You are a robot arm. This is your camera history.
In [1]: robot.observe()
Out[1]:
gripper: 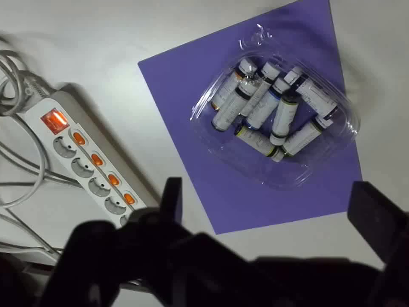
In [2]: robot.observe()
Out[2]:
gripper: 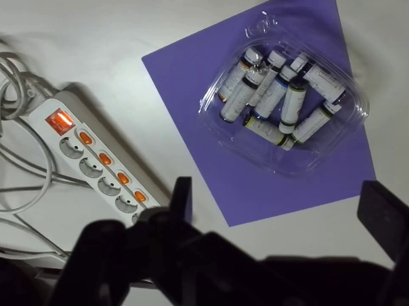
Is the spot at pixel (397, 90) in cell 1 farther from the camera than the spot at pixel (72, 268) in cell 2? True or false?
True.
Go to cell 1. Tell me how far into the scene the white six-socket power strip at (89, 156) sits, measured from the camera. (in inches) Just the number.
19.7
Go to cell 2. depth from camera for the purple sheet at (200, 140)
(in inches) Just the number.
19.5
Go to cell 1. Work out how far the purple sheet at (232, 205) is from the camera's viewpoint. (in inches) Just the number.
21.3
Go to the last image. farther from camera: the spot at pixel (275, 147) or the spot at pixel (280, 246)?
spot at pixel (280, 246)
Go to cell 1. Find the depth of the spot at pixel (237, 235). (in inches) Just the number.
22.6
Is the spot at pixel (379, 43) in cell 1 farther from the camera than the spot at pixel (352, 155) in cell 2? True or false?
False.
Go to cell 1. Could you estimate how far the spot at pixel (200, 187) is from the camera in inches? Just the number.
21.1
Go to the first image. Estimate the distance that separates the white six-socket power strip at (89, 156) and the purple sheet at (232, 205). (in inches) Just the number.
9.9
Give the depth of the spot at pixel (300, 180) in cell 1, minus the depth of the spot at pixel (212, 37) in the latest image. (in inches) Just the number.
2.6
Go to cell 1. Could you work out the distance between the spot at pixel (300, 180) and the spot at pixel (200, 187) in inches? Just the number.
6.6
